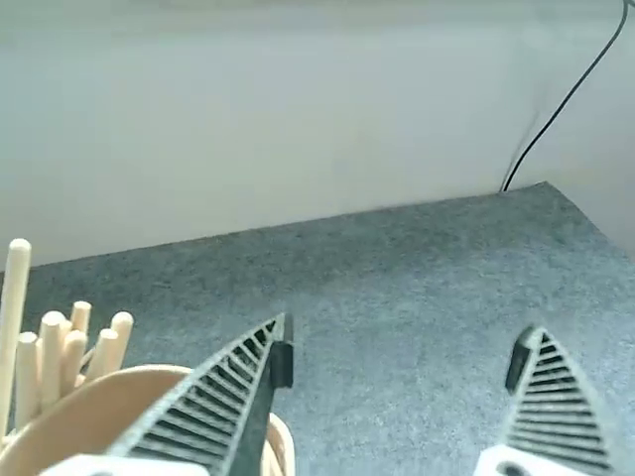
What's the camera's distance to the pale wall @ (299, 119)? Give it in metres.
0.423 m.
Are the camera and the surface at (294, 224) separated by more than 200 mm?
Yes
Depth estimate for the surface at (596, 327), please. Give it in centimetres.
I'd say 40.1 cm.
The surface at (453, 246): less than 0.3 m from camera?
No
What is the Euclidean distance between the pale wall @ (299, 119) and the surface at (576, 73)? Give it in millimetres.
My estimate is 305 mm.
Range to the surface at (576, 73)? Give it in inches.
18.9 in or so.
